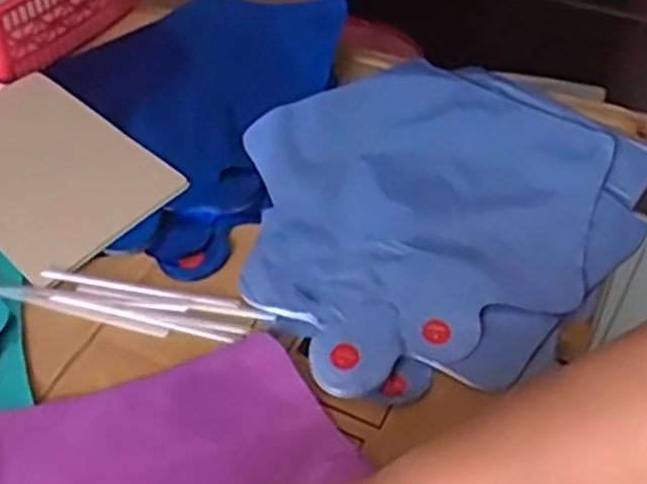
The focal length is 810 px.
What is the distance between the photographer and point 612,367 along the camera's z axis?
0.316 meters

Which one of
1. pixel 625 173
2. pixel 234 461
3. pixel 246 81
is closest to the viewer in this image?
pixel 234 461

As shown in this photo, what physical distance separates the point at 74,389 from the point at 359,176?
22.2 cm

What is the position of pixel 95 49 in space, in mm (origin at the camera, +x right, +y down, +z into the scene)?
(-196, -165, 688)

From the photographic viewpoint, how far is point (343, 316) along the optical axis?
1.459 ft

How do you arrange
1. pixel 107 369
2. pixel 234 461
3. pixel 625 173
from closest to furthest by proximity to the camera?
pixel 234 461 < pixel 107 369 < pixel 625 173

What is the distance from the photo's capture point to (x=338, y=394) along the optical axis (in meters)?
0.420

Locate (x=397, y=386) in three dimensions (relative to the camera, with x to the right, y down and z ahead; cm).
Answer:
(3.9, 7.6, 42.6)

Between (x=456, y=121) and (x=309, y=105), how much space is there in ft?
0.339

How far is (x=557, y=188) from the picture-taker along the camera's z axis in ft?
1.714

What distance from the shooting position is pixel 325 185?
52.3 cm

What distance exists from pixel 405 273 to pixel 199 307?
0.389 feet

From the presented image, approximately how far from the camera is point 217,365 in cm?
43.5

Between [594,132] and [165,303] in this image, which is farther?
[594,132]

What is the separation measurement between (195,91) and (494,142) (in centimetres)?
22.6

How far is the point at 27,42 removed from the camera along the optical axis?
2.036ft

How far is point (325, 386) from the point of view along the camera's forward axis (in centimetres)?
42.3

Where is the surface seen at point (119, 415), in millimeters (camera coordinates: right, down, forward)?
(-103, 87, 410)

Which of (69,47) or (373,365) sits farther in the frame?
(69,47)

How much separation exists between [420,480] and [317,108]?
326mm

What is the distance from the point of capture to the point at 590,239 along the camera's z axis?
495 millimetres

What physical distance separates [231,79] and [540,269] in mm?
277

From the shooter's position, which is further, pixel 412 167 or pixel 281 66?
pixel 281 66
